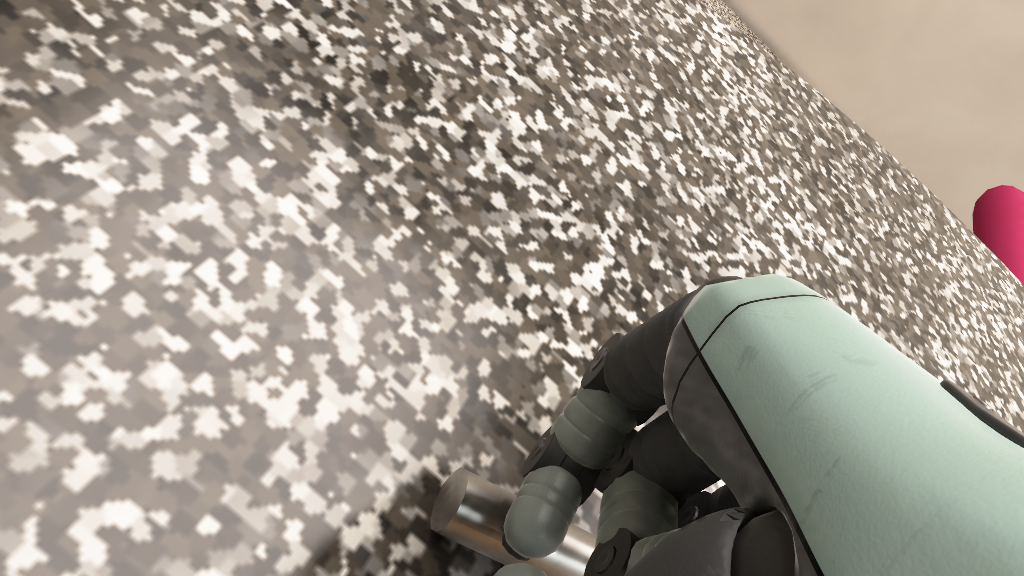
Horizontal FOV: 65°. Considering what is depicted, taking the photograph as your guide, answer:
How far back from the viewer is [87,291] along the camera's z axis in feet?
0.56

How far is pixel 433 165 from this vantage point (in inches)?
9.91

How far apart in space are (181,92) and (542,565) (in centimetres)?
15.1

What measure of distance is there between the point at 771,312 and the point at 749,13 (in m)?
2.67

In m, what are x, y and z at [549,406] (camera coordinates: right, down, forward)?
(0.011, 0.034, 0.230)

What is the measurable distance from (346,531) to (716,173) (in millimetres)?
243

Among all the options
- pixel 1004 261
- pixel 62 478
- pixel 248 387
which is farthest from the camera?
pixel 1004 261

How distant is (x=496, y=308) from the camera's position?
237 mm

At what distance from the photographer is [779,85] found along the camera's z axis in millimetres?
448

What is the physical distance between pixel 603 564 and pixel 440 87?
0.574 feet

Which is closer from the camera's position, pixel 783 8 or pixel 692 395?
pixel 692 395

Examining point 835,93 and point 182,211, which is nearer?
point 182,211

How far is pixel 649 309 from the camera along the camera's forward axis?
0.28 meters

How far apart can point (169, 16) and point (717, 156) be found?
23.7 centimetres

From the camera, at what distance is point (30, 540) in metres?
0.14

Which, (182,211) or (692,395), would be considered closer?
(692,395)

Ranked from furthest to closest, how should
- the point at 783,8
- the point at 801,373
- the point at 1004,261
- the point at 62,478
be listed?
the point at 783,8, the point at 1004,261, the point at 62,478, the point at 801,373

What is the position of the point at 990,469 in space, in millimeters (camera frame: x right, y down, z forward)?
(48, 18, 81)

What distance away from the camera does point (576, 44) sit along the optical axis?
34.1 cm

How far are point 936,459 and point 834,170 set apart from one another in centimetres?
38.3

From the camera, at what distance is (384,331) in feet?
0.69

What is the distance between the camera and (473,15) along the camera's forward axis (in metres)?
0.31

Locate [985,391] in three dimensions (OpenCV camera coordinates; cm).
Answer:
(24.0, 5.3, 40.6)
